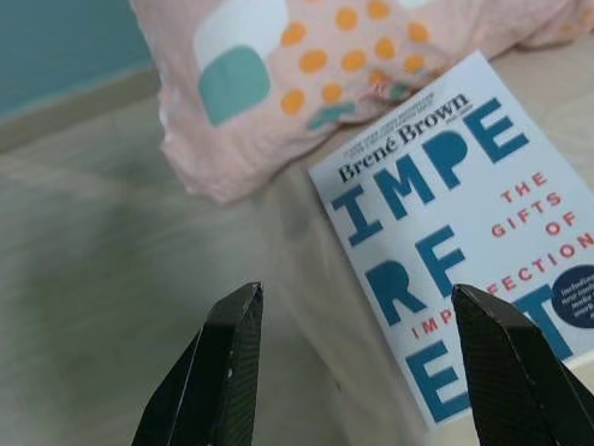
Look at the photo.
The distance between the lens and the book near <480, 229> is 11 in.
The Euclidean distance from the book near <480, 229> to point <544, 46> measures 8 in.
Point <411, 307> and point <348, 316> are 2 in apart.
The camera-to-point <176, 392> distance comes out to 3 in.
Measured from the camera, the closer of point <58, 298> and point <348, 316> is point <348, 316>.
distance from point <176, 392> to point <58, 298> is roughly 34 in
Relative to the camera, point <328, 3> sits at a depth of 12 in.
